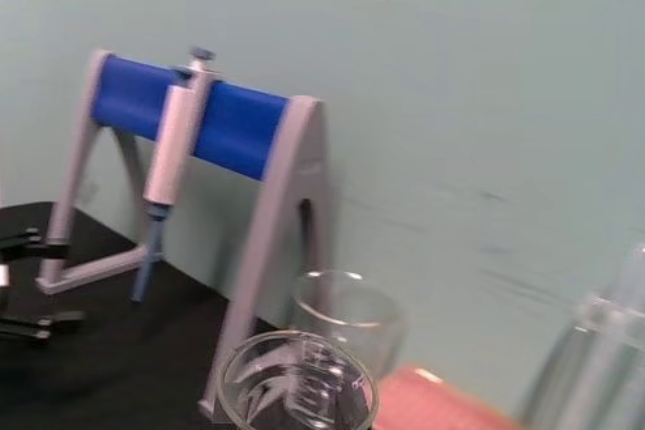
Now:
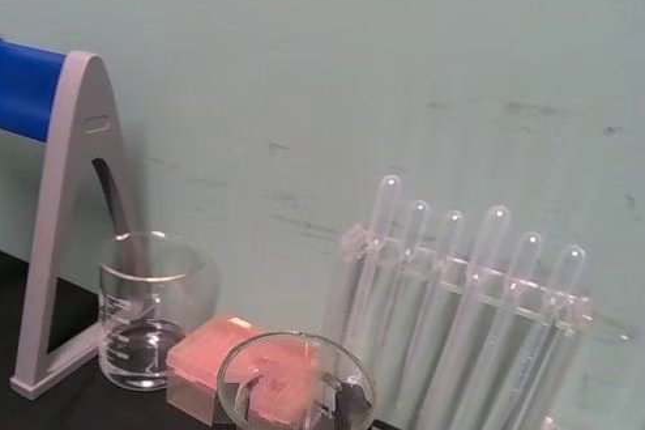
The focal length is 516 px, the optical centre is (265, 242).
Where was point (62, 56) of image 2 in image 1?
[283, 100]
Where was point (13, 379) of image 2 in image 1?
[202, 402]
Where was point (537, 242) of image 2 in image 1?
out of view
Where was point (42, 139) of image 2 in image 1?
[257, 177]
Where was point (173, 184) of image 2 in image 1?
[368, 227]
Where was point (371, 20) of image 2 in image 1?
[633, 66]
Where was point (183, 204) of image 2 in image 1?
[377, 247]
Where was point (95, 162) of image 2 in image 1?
[302, 202]
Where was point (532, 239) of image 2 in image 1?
out of view
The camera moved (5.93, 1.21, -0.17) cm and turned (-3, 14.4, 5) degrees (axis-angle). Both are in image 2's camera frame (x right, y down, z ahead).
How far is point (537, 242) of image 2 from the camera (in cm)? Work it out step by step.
Same point in image 1: out of view, so can't triangulate
Estimated depth ≈ 35.0 cm
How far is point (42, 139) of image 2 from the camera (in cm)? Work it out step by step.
Same point in image 1: (257, 177)
Lens distortion: small
Corrected for the turn = (257, 177) rotated by (3, -14.4, -5) degrees = (116, 153)
Shift in x = 116 − 42 = 74 px
Pixels from centre = 116 − 265 = -149 px
Depth = (focal length × move right − pixels from centre × move ahead) / shift = (516 × 5.93 − (-149) × (-0.17)) / 74 = (3059.88 − 25.33) / 74 = 3034.55 / 74 = 41.0 cm
